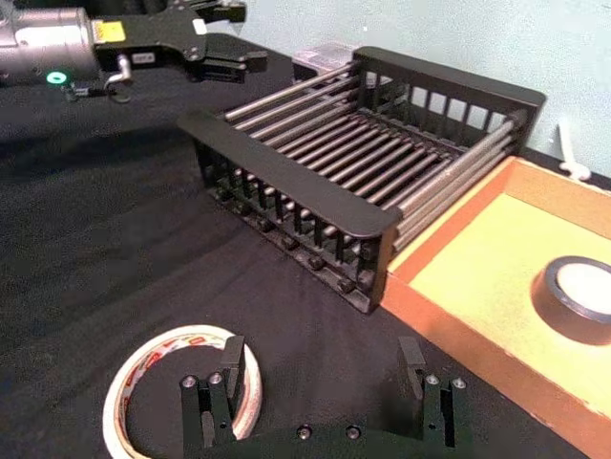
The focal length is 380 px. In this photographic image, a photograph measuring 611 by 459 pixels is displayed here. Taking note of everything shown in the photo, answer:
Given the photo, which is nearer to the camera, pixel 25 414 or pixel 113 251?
pixel 25 414

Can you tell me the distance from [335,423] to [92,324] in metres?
0.19

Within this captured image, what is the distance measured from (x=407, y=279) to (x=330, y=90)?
0.836 ft

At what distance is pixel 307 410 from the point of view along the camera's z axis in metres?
0.23

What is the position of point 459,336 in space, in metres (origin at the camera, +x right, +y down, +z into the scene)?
(0.096, 0.064, 0.236)

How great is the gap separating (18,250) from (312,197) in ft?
0.94

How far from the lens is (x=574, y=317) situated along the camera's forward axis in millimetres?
246

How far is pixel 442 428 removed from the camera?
13.9cm

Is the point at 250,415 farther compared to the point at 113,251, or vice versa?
the point at 113,251

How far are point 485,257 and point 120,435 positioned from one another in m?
0.29

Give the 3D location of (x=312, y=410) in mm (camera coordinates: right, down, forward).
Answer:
(3, 105, 225)

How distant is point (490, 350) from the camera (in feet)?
0.73

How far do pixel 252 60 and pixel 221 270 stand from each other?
0.20 meters

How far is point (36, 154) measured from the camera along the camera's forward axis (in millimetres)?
464

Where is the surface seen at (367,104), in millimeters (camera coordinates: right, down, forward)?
(76, -166, 478)

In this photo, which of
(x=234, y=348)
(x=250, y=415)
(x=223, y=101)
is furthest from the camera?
(x=223, y=101)

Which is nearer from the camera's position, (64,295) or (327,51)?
(64,295)

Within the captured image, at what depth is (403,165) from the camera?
15.56 inches

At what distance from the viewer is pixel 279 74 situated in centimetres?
62.9

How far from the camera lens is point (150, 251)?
0.33 meters

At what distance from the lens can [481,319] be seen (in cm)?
26.7

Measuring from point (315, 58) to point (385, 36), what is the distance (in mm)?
103

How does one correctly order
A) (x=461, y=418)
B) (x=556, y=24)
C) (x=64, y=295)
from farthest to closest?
(x=556, y=24) → (x=64, y=295) → (x=461, y=418)
